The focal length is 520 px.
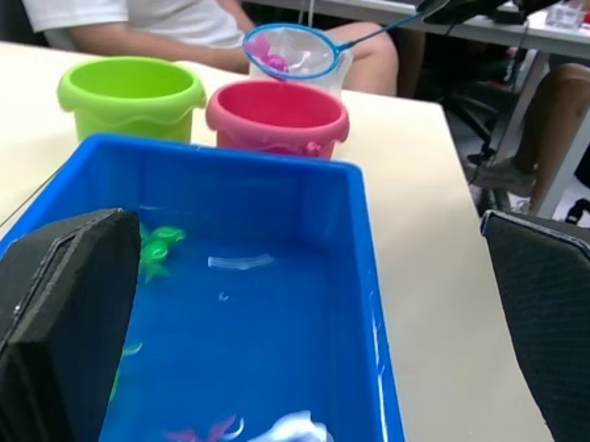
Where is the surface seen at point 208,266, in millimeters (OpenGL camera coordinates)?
(-58, -31, -340)

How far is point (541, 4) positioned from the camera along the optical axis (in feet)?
1.143

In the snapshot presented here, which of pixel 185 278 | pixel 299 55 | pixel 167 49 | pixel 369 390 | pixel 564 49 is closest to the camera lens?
pixel 369 390

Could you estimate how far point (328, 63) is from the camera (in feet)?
1.624

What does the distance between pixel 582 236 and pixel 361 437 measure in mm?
144

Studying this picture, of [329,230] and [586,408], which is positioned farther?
[329,230]

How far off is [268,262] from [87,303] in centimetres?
28.6

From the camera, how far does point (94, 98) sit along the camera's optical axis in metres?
0.373

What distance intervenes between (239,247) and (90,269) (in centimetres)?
29.5

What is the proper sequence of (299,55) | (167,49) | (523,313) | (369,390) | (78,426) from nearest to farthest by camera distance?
(78,426)
(523,313)
(369,390)
(299,55)
(167,49)

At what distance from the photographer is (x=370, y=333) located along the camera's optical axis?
0.216 metres

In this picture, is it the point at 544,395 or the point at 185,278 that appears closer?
the point at 544,395

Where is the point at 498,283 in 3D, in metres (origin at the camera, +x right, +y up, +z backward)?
(0.037, -0.012, -0.095)

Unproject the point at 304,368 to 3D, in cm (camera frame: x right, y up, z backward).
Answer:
(0.5, -8.0, -27.2)

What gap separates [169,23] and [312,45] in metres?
0.516

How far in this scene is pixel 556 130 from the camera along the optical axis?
4.337 feet

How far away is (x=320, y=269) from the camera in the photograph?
351 millimetres

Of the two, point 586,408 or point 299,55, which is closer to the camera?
point 586,408

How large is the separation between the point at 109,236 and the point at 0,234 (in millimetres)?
338

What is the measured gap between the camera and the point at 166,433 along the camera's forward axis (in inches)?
8.95

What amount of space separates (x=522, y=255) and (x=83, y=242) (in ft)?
0.227

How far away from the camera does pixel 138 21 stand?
35.64 inches

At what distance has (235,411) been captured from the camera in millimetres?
243
